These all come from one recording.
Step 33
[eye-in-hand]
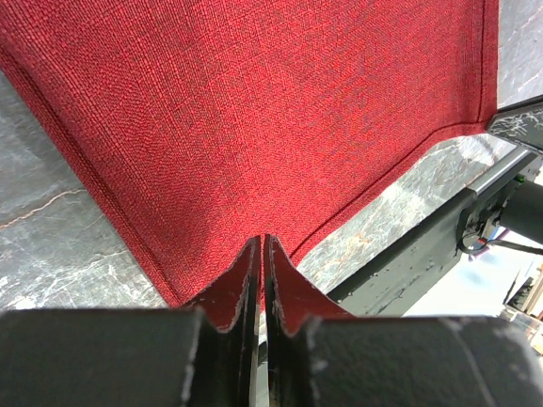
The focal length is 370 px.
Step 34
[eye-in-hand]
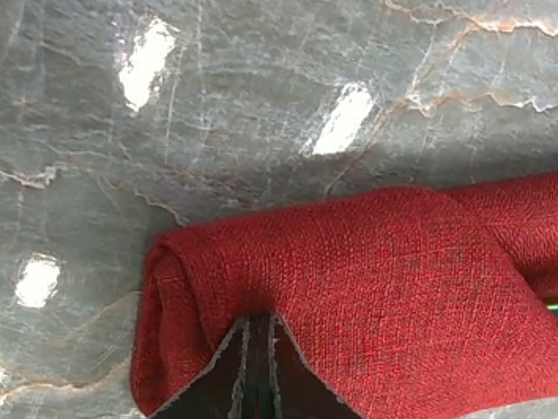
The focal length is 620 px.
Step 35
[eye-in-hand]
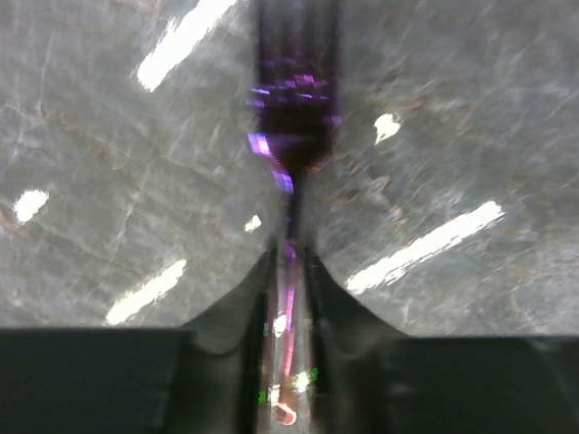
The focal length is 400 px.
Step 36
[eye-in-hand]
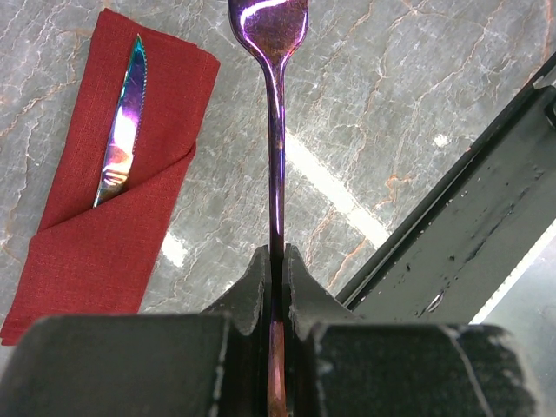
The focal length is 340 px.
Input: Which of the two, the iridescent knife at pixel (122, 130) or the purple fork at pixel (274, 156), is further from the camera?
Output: the iridescent knife
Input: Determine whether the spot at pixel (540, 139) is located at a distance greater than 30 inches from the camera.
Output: no
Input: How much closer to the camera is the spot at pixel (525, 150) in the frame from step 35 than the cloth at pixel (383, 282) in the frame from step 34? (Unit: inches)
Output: 1.4 inches
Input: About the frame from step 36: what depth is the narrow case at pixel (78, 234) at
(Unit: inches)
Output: 9.6 inches
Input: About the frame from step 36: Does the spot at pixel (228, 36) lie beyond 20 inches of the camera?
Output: no
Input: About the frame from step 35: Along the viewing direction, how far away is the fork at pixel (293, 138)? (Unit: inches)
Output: 4.6 inches
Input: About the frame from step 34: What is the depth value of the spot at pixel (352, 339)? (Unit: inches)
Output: 6.3 inches
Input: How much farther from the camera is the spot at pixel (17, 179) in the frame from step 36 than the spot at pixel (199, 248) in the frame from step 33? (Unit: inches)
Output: 3.6 inches
